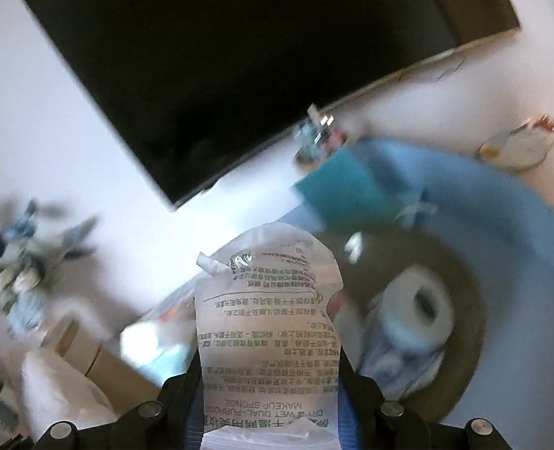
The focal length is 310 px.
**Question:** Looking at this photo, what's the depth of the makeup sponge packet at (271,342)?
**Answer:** 96 millimetres

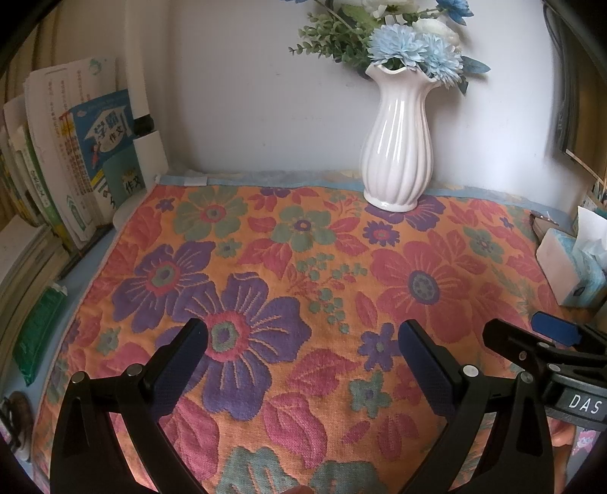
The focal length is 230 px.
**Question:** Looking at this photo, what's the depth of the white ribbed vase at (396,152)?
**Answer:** 216 millimetres

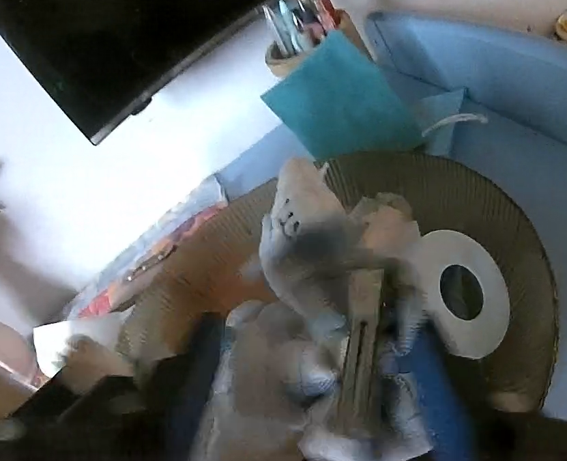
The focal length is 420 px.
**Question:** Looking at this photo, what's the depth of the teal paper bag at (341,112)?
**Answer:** 361 millimetres

